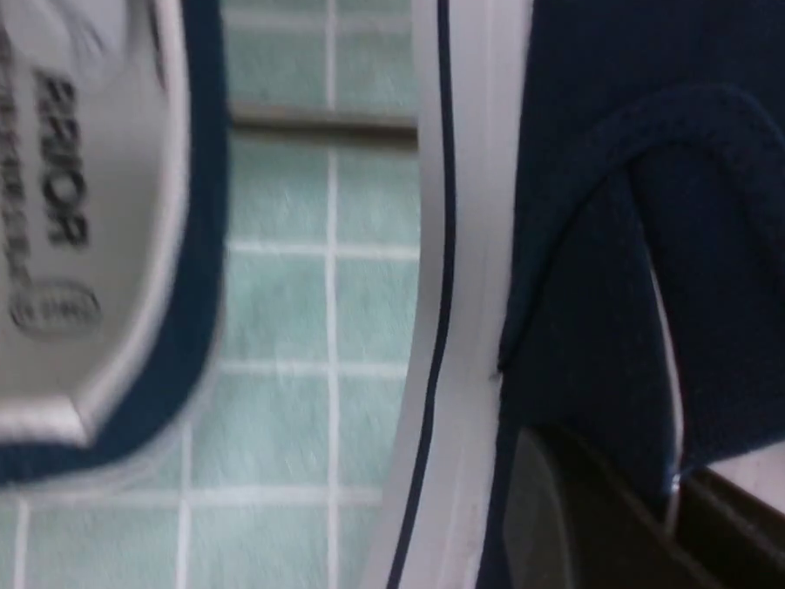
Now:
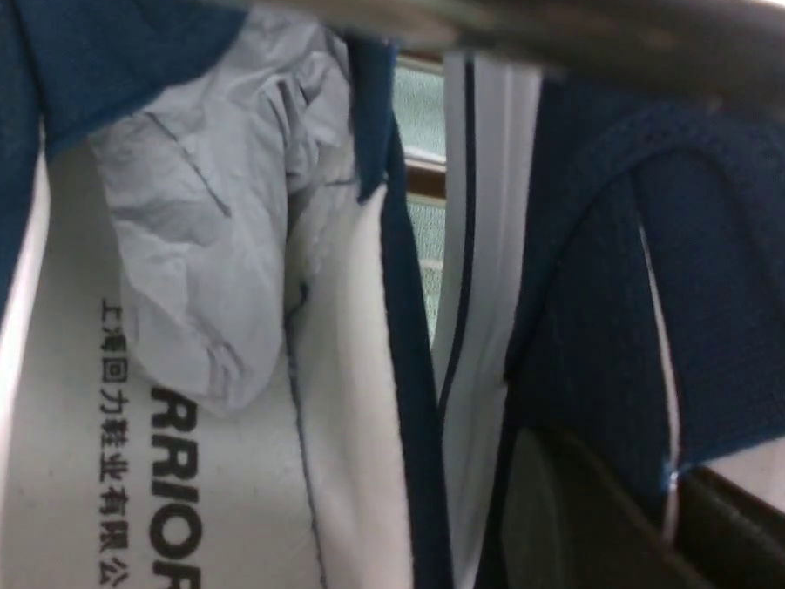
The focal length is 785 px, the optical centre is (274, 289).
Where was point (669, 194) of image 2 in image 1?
moved
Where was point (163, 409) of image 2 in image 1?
[48, 95]
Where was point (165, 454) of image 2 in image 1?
[51, 130]
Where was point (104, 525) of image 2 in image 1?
[3, 183]
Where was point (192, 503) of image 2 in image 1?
[77, 167]
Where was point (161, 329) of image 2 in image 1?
[33, 22]
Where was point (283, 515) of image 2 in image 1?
[154, 176]
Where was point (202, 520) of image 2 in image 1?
[86, 180]
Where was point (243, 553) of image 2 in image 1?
[121, 205]
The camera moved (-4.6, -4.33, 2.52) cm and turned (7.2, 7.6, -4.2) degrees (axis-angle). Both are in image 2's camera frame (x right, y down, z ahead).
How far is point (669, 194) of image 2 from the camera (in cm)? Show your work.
Same point in image 1: it moved, so can't triangulate
Estimated depth ~ 9.4 cm
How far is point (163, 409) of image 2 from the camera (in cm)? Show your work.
Same point in image 1: (48, 95)
Lens distortion: small
Without the rotation = (48, 95) rotated by (-7.2, -7.6, 4.2) degrees = (-51, 170)
Parallax in y = 170 - 409 = -239 px
Pixels from centre = 170 - 289 = -119 px
Depth = (focal length * move down - pixels from centre * move ahead) / parallax = (785 * (-4.33) - (-119) * 2.52) / (-239) = (-3399.05 - (-299.88)) / (-239) = -3099.17 / (-239) = 13.0 cm
